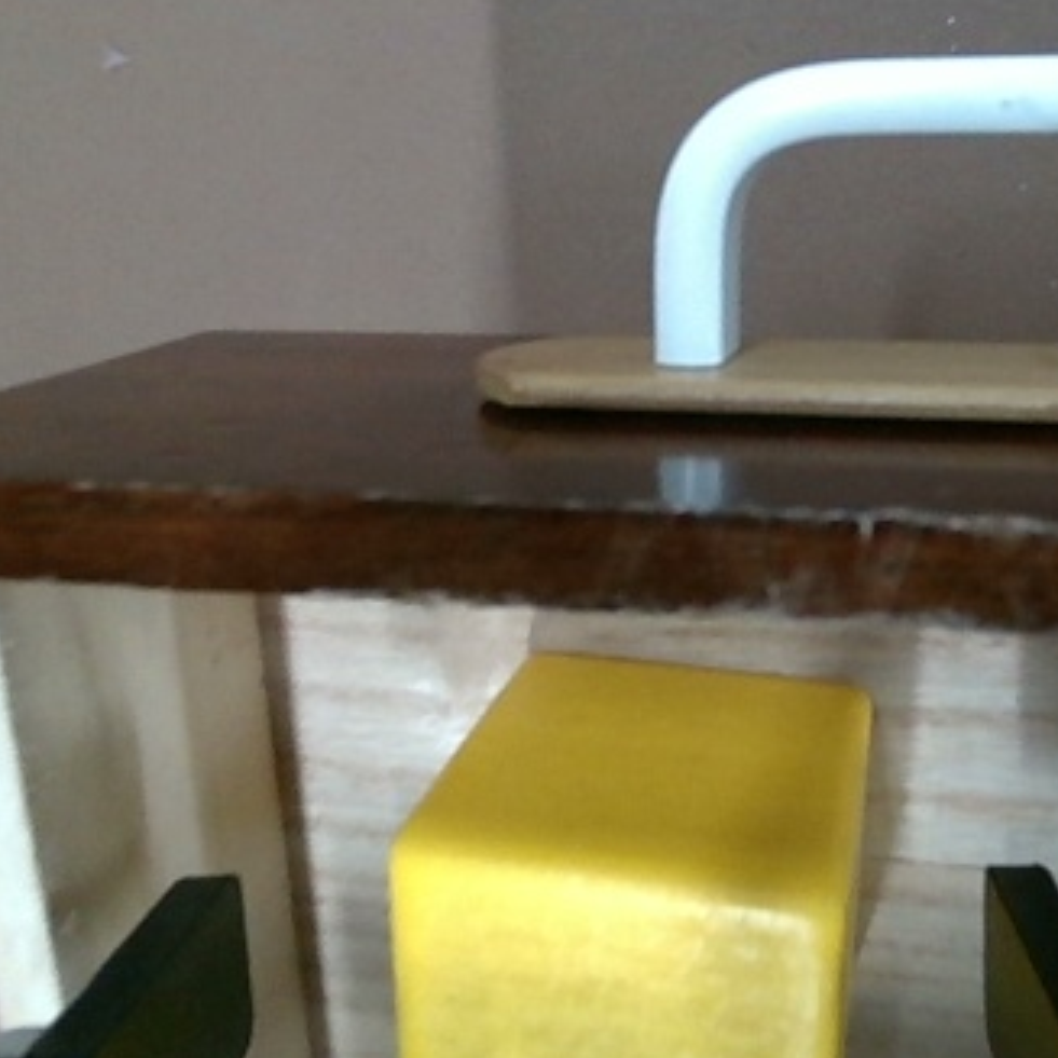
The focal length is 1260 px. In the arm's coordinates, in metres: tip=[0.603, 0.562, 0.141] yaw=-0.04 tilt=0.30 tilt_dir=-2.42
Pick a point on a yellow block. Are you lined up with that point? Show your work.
Yellow block: pixel (622, 875)
Where the gripper would land: (618, 891)
Offset right in the picture ≈ 0.009 m
Offset up in the picture ≈ 0.026 m
Picture right, in the arm's axes = (cos(yaw), sin(yaw)) = (cos(-0.04), sin(-0.04)) = (0.999, -0.040)
Picture up, in the arm's axes = (-sin(yaw), cos(yaw)) = (0.040, 0.999)
Move = offset right × picture right + offset up × picture up = 0.009 × (0.999, -0.040) + 0.026 × (0.040, 0.999) = (0.010, 0.026) m
Target = tip + move = (0.603, 0.562) + (0.010, 0.026) = (0.613, 0.588) m
Length of the move = √(0.010² + 0.026²) = 0.028 m
Lined up (within 0.02 m)? 0.028 ≥ 0.02, so no
